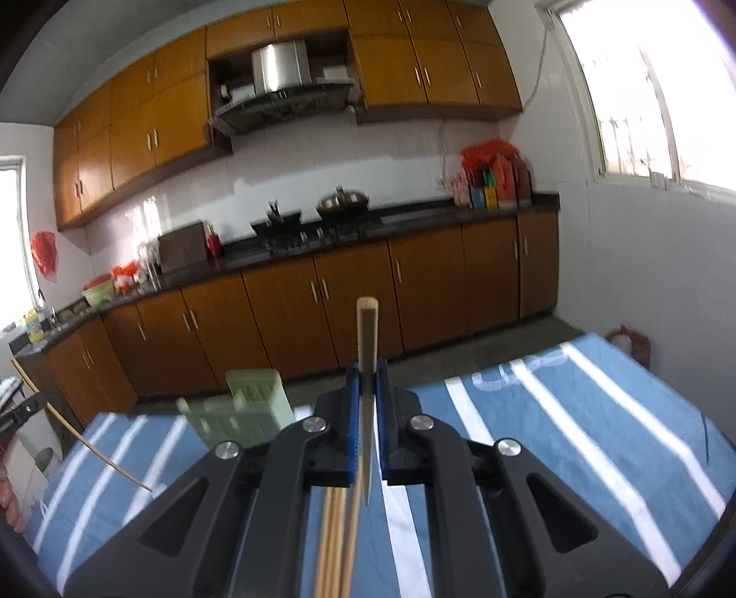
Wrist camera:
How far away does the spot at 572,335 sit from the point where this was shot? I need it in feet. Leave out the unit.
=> 4.8
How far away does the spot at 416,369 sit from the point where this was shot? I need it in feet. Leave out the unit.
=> 5.0
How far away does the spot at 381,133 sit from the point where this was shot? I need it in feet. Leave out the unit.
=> 5.6
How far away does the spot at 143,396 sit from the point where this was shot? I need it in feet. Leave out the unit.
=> 4.8
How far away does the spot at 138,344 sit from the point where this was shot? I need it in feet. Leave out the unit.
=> 4.4
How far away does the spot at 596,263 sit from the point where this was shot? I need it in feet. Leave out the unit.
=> 4.1
